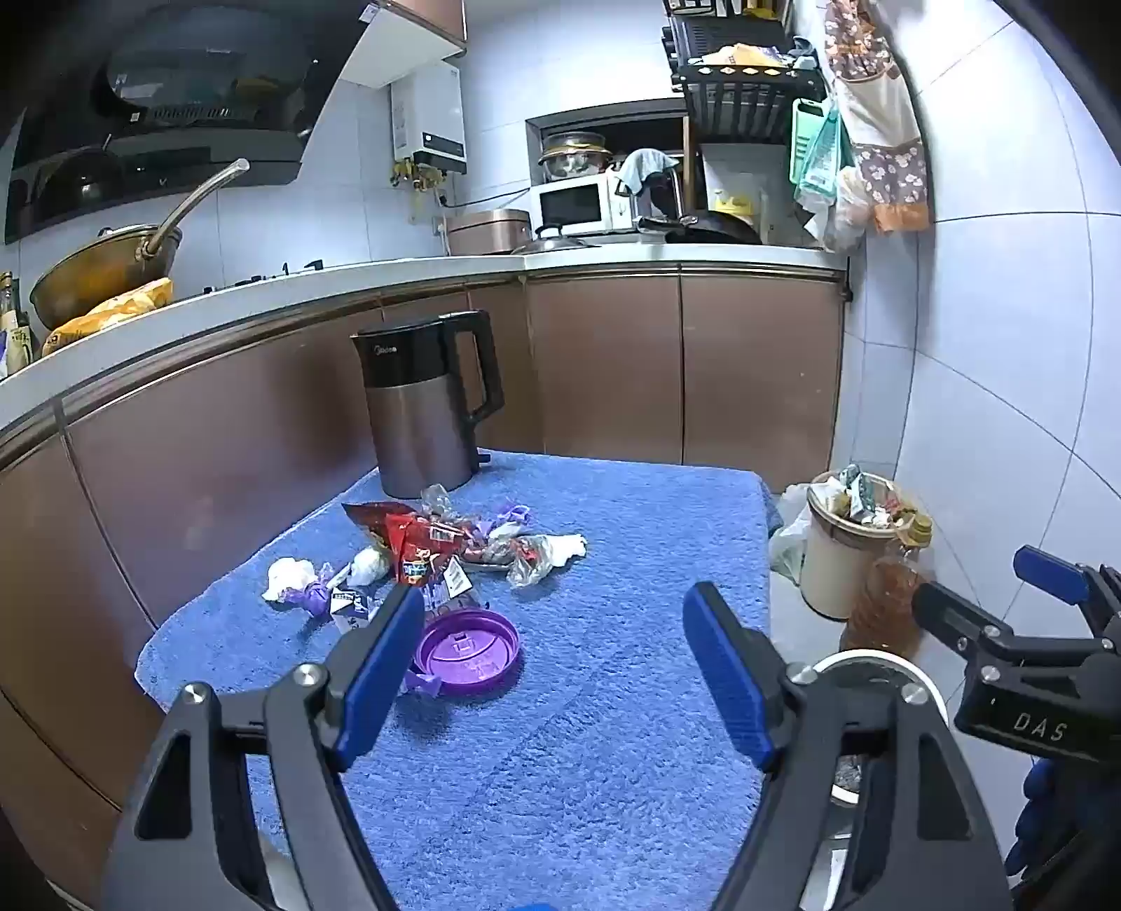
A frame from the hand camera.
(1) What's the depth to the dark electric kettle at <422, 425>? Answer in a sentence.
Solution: I'd estimate 55.7 centimetres.
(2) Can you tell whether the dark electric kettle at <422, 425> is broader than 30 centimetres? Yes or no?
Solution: no
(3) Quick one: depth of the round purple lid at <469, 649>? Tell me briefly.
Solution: Around 32.0 centimetres.
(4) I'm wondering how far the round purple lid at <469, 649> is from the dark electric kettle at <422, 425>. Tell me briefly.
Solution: Estimated: 33.1 centimetres.
